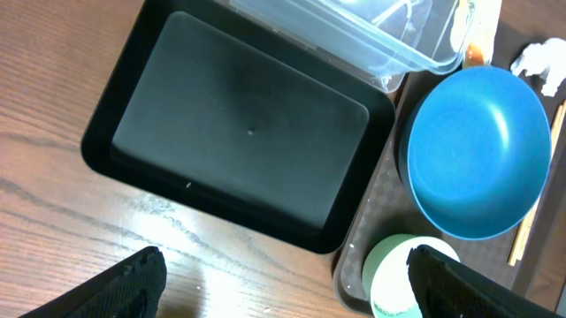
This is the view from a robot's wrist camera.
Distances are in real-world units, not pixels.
> Give me the direct distance from the spot at 55,54 to the spot at 61,102. Roughly is fine.
approximately 0.05 metres
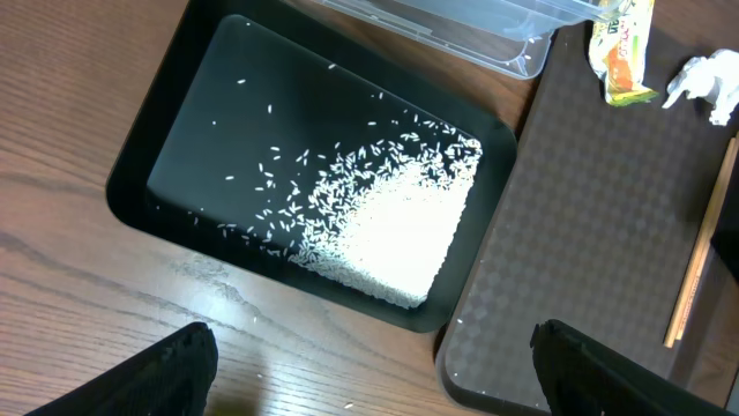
> Give me the direct distance from the spot at 576,126 to the spot at 652,255. Roughly is fine.
approximately 0.17 metres
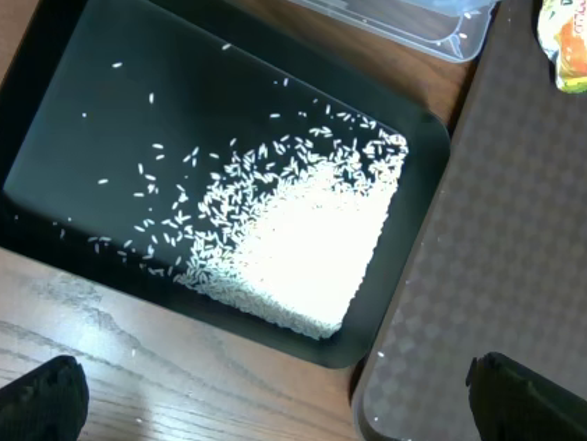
> Give me the direct distance from the spot at 504,163 to the spot at 77,14. Roughly is fine.
approximately 0.33 metres
